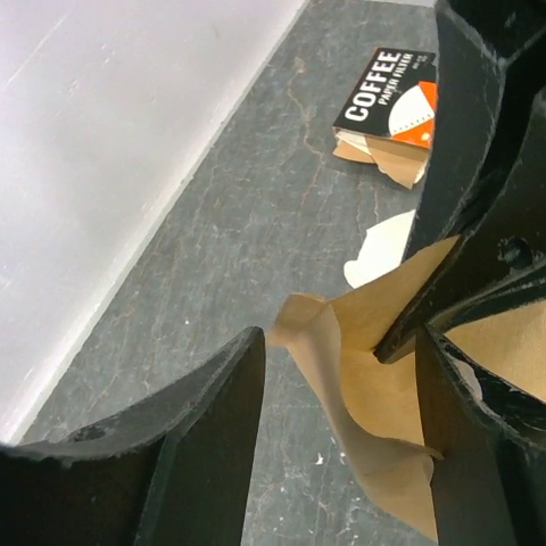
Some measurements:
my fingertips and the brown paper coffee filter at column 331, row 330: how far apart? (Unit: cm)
About 1.1 cm.
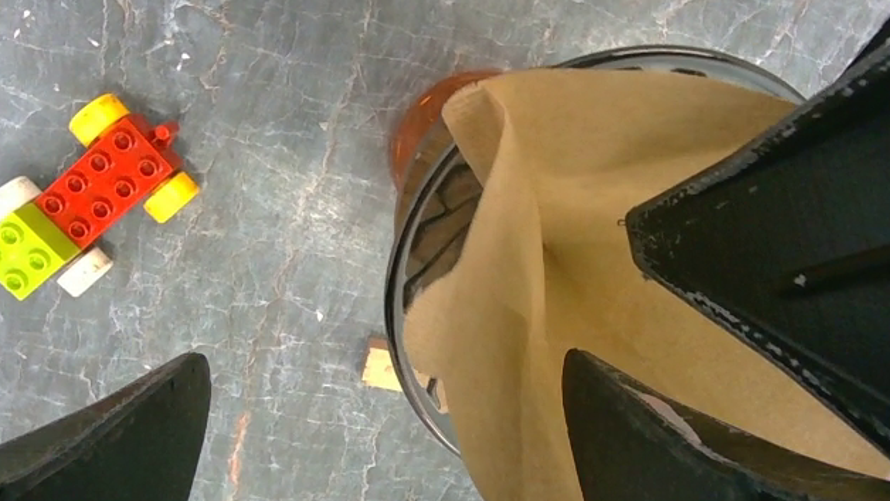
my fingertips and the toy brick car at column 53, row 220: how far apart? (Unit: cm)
About 22.4 cm.
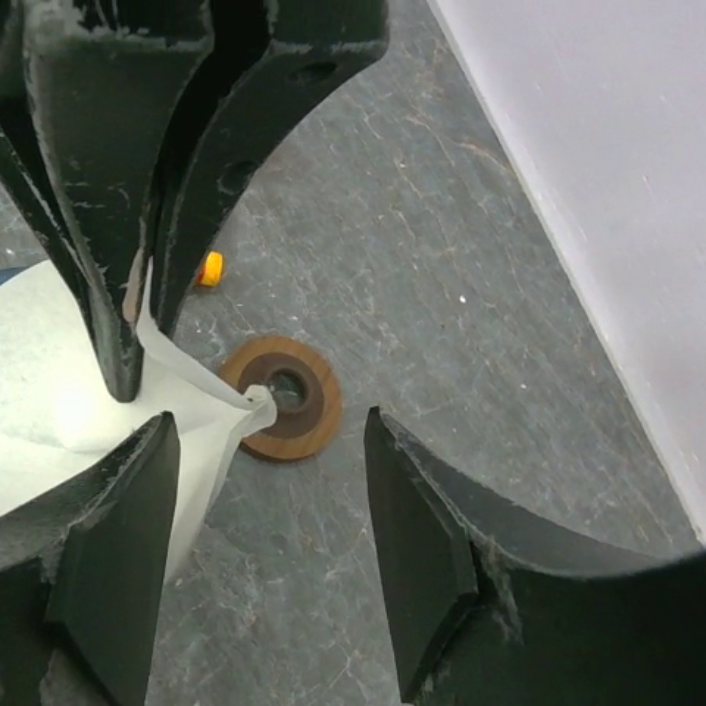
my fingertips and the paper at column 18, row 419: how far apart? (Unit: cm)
About 8.0 cm.
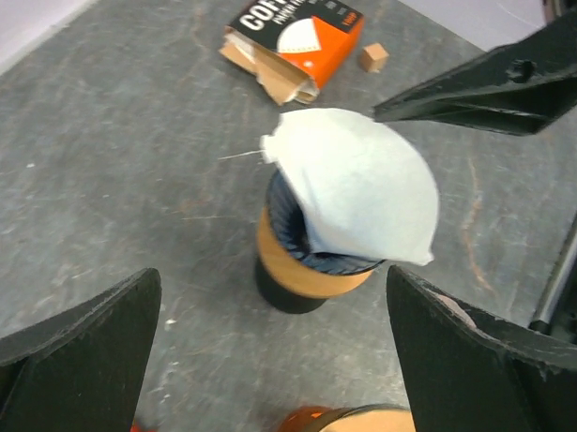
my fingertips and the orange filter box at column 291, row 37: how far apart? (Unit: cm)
About 44.2 cm.
